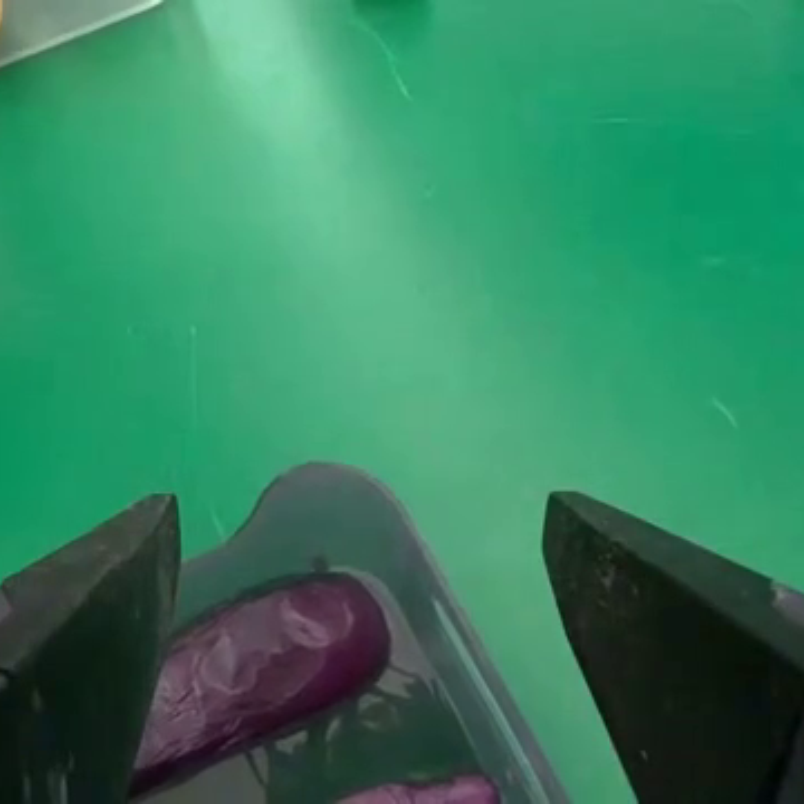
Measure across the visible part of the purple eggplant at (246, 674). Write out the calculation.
Actual size: about 4.2 cm
Endpoints: (217, 610), (273, 734)
Size in pixels = sqrt((273 - 217)^2 + (734 - 610)^2) = 136 px
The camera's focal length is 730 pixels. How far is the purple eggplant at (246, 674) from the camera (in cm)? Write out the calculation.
Distance = focal length * actual size / size in pixels = 730 * 4.2 / 136 = 22.5 cm
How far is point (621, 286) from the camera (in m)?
0.288
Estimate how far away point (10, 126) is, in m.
0.399
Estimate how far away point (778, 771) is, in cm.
6.5
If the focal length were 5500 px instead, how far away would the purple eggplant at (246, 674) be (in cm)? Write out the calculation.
Distance = focal length * actual size / size in pixels = 5500 * 4.2 / 136 = 169.9 cm
